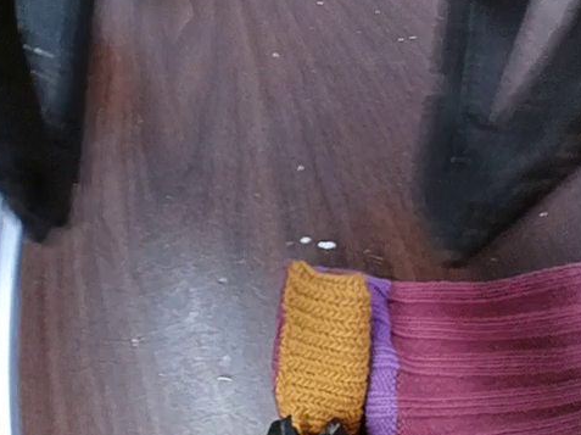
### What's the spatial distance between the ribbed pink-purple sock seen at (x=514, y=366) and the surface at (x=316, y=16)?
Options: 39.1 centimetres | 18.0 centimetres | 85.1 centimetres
18.0 centimetres

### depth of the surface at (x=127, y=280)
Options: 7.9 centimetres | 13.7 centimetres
13.7 centimetres

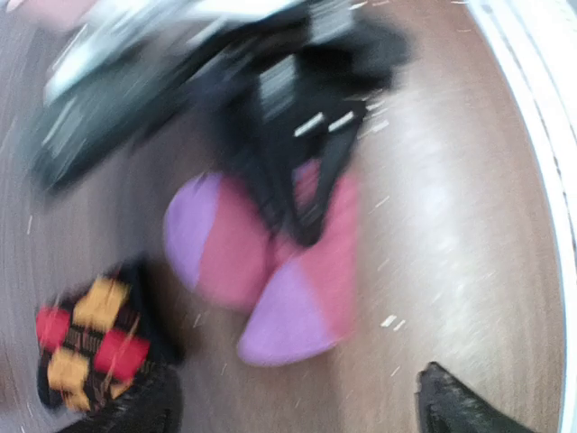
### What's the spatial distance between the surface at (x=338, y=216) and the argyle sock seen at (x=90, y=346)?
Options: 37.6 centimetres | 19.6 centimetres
19.6 centimetres

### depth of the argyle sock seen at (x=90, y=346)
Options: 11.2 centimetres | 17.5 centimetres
17.5 centimetres

